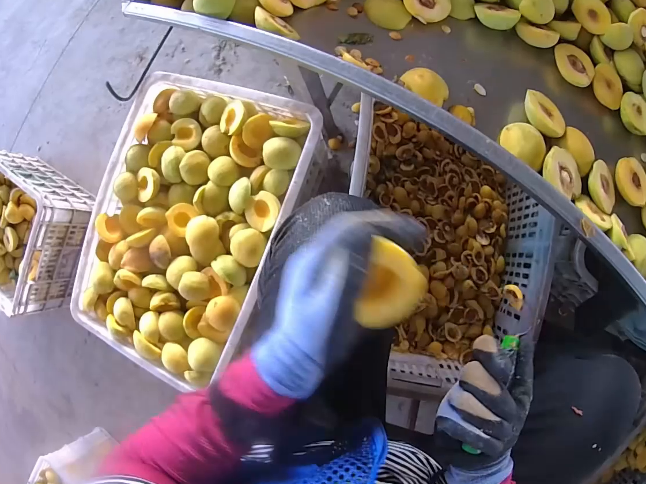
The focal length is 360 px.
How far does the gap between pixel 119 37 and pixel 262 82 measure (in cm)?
56.6

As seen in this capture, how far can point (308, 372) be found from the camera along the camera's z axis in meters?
0.236

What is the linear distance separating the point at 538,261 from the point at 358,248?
1.477 ft

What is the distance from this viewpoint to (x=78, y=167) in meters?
0.898

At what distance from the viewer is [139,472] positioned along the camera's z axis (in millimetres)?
231

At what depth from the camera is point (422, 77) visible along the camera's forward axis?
0.355 metres

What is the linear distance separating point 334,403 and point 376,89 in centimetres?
30.0

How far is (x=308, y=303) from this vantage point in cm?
22.5

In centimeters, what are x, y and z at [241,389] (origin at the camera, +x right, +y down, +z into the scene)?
(-5.8, 10.9, 24.1)

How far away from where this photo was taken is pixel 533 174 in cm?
31.6

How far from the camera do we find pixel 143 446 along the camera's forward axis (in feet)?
0.778

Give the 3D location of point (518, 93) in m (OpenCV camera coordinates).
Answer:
(0.260, -0.188, 0.375)

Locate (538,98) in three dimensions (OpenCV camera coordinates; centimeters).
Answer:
(26.8, -17.2, 34.2)

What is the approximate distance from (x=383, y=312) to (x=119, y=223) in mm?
553

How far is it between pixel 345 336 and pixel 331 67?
26.7 centimetres

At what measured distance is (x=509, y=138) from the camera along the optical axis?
1.145 ft

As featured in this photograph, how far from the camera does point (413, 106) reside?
0.329 meters
